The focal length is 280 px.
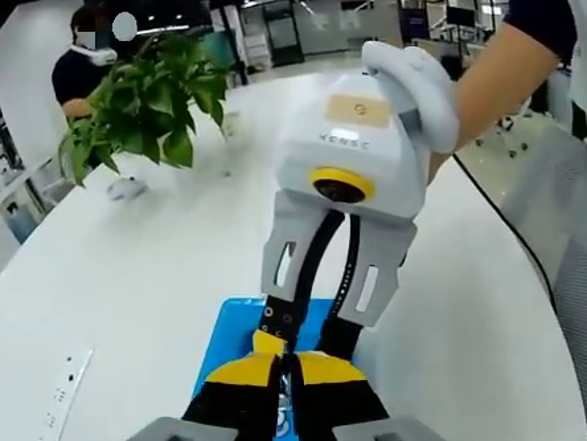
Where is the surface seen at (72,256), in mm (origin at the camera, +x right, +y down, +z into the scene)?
(-474, 73, 458)

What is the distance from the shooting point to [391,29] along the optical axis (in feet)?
15.562

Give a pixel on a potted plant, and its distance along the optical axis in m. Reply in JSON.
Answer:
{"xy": [155, 98], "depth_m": 0.393}

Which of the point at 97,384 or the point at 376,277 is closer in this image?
the point at 376,277

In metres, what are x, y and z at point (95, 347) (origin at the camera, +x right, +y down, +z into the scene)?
(-0.262, 0.168, 0.275)

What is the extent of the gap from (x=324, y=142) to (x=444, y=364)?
235 mm

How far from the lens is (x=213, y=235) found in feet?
1.406

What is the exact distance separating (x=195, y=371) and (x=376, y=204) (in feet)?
0.816

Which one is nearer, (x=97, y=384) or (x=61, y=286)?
(x=97, y=384)

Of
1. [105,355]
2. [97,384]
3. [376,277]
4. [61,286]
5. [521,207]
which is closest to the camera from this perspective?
[376,277]

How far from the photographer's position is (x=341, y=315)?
0.148 m

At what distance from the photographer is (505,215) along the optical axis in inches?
13.76

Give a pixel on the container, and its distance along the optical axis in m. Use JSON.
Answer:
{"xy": [232, 343], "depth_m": 0.245}

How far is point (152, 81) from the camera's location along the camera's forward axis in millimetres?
396

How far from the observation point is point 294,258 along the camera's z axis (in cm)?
16.3

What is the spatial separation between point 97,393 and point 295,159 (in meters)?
0.342

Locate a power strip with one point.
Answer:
(54, 429)

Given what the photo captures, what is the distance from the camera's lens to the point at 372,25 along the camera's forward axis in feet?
15.813

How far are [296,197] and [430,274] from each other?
220 mm

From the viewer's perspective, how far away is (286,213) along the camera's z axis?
17.0 centimetres
